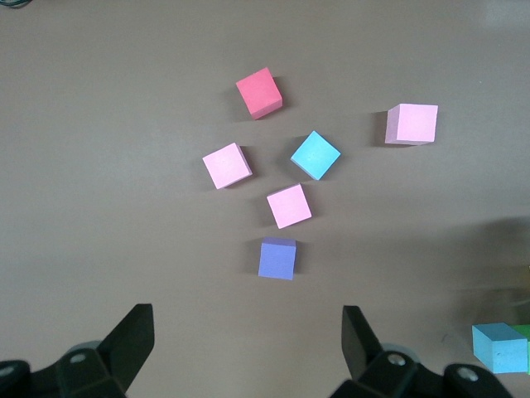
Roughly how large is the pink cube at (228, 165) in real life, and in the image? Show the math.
Actual size ≈ 6.5 cm
Edges: (210, 174), (244, 158)
Size in pixels = sqrt((244 - 210)^2 + (174 - 158)^2) = 38 px
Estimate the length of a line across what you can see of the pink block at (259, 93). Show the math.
Actual size ≈ 6.0 cm
Edges: (244, 101), (276, 85)
Size in pixels = sqrt((276 - 244)^2 + (101 - 85)^2) = 36 px
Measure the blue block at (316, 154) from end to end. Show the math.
Actual size ≈ 6.1 cm
Edges: (304, 169), (327, 142)
Size in pixels = sqrt((327 - 304)^2 + (169 - 142)^2) = 35 px
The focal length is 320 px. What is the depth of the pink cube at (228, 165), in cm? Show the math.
Depth = focal length * actual size / size in pixels = 320 * 6.5 / 38 = 54.7 cm
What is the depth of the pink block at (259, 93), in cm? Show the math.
Depth = focal length * actual size / size in pixels = 320 * 6.0 / 36 = 53.3 cm
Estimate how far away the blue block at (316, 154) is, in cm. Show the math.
Depth = focal length * actual size / size in pixels = 320 * 6.1 / 35 = 55.8 cm
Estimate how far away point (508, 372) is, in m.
0.623
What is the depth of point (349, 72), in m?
0.587
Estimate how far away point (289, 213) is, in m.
0.557
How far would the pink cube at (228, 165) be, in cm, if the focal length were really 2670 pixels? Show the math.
Depth = focal length * actual size / size in pixels = 2670 * 6.5 / 38 = 456.7 cm
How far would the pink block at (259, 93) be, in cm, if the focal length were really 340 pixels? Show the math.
Depth = focal length * actual size / size in pixels = 340 * 6.0 / 36 = 56.7 cm
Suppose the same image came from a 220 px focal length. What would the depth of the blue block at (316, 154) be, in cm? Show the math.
Depth = focal length * actual size / size in pixels = 220 * 6.1 / 35 = 38.3 cm
